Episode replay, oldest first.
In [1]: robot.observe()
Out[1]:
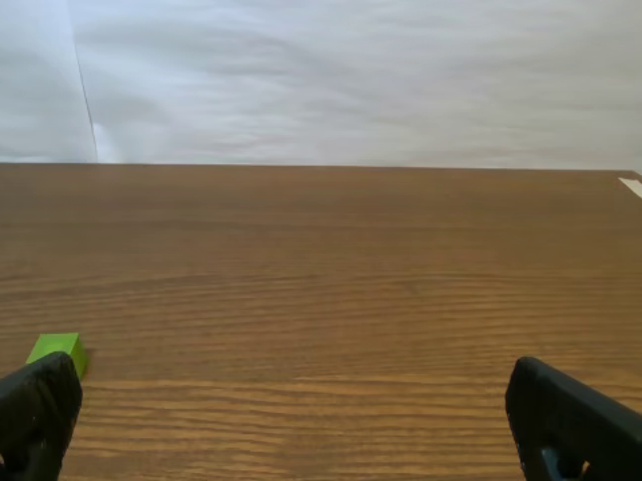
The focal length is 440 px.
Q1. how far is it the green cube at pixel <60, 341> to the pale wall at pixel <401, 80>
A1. 51.1cm.

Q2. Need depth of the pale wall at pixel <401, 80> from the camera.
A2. 60.1cm.

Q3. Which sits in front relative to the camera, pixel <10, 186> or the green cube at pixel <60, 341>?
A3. The green cube at pixel <60, 341>.

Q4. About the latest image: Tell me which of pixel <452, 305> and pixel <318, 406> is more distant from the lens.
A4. Pixel <452, 305>.

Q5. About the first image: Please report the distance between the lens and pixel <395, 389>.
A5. 31.5cm.

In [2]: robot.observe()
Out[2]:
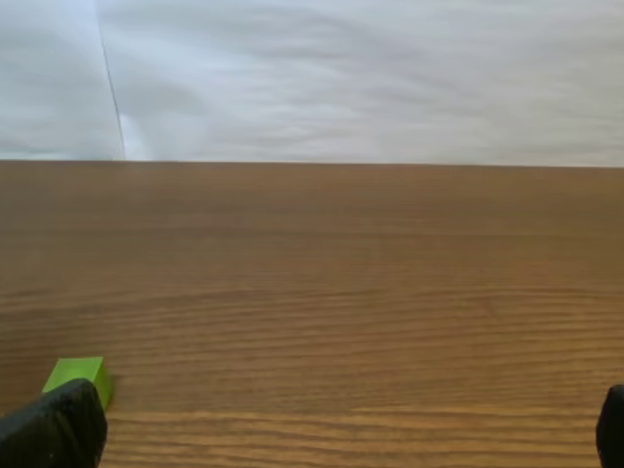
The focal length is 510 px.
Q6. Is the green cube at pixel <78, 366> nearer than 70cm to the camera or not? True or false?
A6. True.

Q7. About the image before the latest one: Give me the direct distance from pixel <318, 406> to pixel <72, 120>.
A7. 51.9cm.

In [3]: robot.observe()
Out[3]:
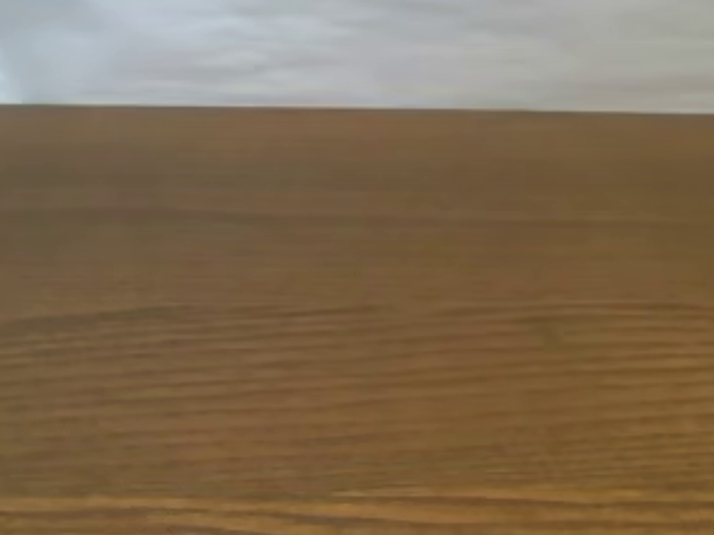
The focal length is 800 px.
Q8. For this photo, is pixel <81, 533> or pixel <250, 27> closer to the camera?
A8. Pixel <81, 533>.

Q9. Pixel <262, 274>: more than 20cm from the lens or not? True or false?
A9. True.

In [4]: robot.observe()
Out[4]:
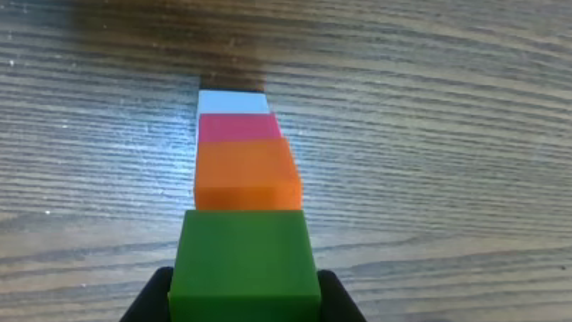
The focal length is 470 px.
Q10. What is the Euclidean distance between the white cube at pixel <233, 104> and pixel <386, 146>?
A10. 7.0cm.

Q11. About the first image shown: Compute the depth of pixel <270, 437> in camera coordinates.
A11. 27.3cm.

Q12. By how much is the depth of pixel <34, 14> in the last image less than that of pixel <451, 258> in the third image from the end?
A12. 30.5cm.

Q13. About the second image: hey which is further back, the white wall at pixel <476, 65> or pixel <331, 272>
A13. The white wall at pixel <476, 65>.

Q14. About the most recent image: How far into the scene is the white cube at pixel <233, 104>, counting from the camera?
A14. 16.9cm.

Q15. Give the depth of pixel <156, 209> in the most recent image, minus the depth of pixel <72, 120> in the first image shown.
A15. -38.0cm.

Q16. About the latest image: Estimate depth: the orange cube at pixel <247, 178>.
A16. 11.5cm.

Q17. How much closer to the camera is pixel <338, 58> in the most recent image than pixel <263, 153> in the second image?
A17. 46.8cm.

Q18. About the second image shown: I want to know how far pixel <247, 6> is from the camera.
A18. 56.0cm.

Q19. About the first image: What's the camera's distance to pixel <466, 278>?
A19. 43.9cm.

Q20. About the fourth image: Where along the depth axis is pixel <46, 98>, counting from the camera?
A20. 16.9cm.

